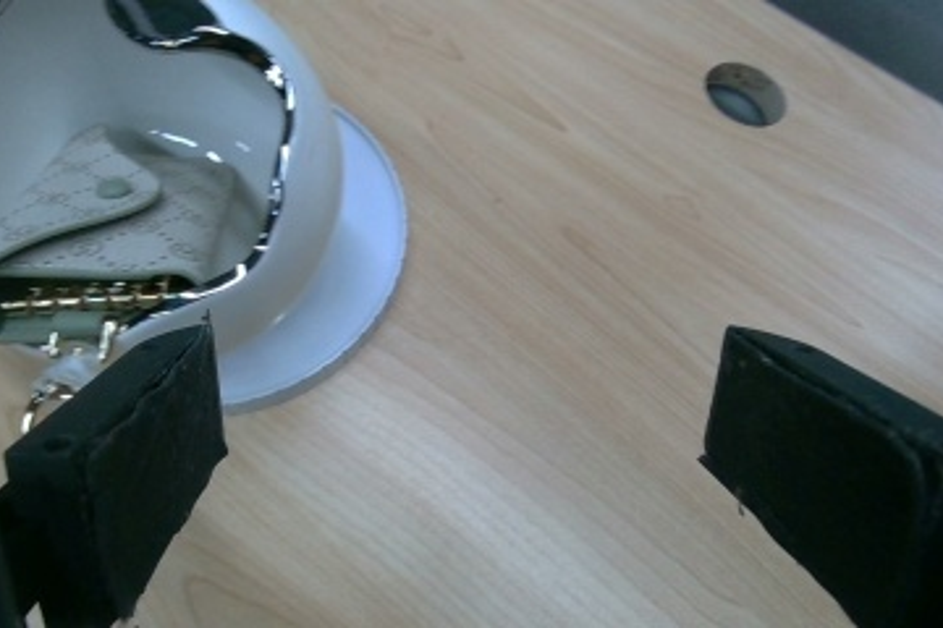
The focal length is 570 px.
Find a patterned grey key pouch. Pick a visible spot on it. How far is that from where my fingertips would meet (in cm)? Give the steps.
Where the fingertips would meet: at (458, 346), depth ≈ 11.2 cm
Patterned grey key pouch: at (103, 242), depth ≈ 16.5 cm
Forward = object depth - fingertip depth = 16.5 - 11.2 = 5.3 cm
Right of the fingertips ≈ -9.9 cm
Down from the fingertips ≈ -2.7 cm
Distance = √(forward² + right² + down²) = √(5.3² + (-9.9)² + (-2.7)²) = 11.5 cm
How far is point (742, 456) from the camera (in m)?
0.09
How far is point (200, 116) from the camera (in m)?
0.23
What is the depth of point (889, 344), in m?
0.27
